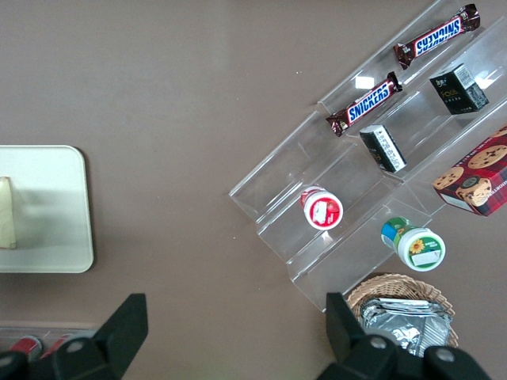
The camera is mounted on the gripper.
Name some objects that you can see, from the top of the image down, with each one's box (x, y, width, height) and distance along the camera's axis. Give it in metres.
clear plastic display rack: [230, 0, 277, 310]; 0.584 m
brown chocolate bar: [326, 72, 76, 64]; 0.518 m
small black box: [360, 124, 46, 49]; 0.431 m
white red-lidded jar: [300, 185, 43, 45]; 0.410 m
clear plastic container: [288, 188, 143, 123]; 0.535 m
white green-lidded jar: [381, 217, 65, 55]; 0.376 m
wicker basket: [347, 274, 111, 74]; 0.616 m

